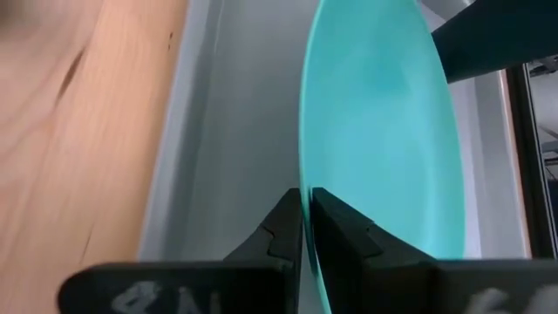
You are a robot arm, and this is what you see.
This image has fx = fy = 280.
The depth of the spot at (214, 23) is 16.6 centimetres.
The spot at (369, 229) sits 7.4 centimetres from the camera.
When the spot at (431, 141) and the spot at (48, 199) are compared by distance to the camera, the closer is the spot at (48, 199).
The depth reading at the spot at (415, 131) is 20.2 centimetres.
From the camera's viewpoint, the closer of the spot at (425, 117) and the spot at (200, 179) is the spot at (200, 179).
